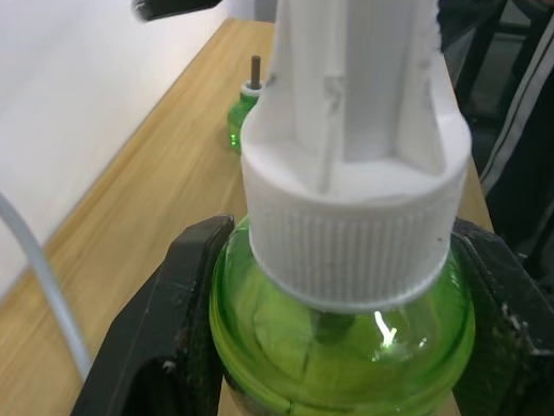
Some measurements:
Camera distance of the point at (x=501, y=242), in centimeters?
7.5 centimeters
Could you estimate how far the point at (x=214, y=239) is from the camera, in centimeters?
7.8 centimeters
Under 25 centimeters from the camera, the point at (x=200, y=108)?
no
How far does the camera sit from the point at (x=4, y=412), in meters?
0.210 meters
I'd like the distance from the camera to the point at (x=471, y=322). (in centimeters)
6.6 centimeters
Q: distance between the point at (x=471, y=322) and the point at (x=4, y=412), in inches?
9.1 inches
